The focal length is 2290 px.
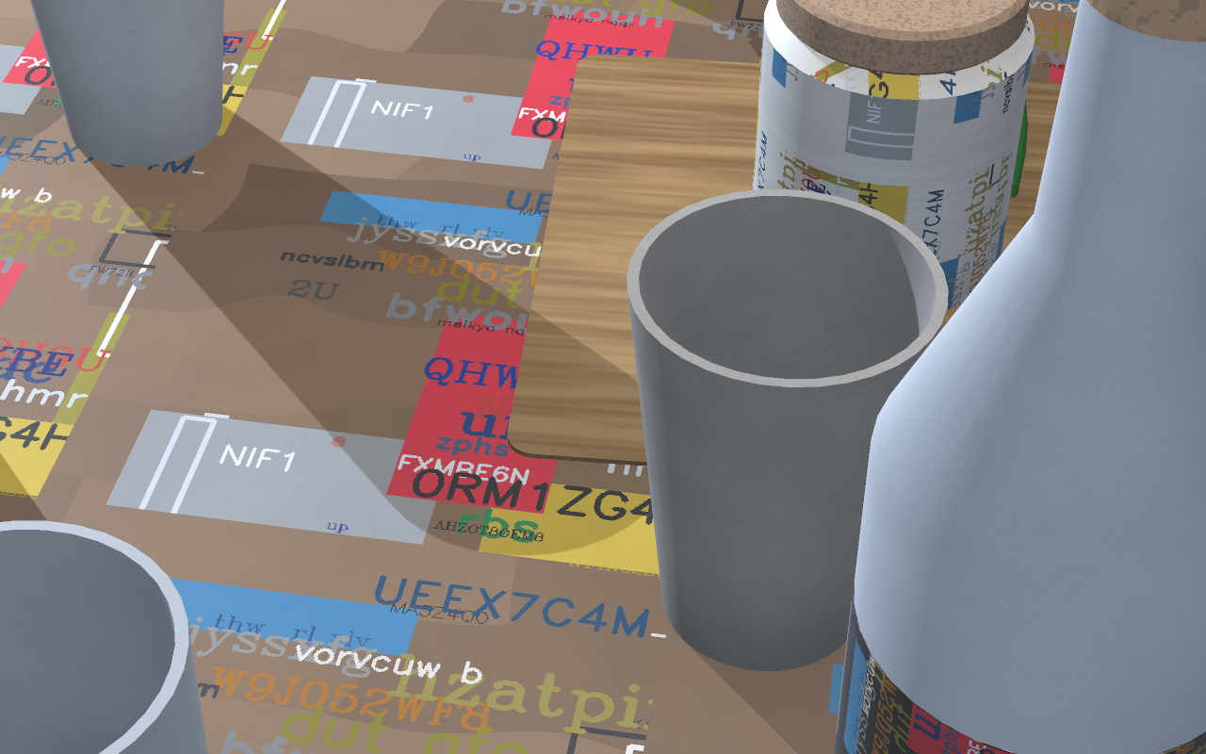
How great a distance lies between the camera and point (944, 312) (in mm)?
563

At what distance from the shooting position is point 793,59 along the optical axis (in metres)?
0.687

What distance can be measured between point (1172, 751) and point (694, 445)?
0.184m

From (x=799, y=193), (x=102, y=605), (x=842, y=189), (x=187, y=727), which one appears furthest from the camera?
(x=842, y=189)

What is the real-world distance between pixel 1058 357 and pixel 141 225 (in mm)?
463

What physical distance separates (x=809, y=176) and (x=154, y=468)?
0.711ft

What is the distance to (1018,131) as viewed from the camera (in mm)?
710

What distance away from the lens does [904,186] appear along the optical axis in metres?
0.693

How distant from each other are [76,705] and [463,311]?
0.220m

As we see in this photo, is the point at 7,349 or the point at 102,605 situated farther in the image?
the point at 7,349

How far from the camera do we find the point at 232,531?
661mm

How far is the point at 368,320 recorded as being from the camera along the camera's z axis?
0.735m

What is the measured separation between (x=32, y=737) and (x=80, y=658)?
3.2 cm

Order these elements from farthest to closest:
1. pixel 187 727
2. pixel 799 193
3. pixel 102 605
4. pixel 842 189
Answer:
pixel 842 189
pixel 799 193
pixel 102 605
pixel 187 727

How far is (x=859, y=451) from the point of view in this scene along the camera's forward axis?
1.849ft

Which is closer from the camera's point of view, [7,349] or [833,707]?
[833,707]

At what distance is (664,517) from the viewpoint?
0.602 m

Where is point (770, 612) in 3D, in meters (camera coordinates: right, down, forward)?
(0.044, 0.062, 0.603)

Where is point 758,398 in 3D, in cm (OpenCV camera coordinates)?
(3.7, 0.5, 54.4)

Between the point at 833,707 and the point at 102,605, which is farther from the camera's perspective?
the point at 833,707

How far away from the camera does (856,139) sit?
685 mm

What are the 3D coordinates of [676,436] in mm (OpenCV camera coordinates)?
(18, 15, 571)

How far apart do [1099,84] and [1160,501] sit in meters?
0.072
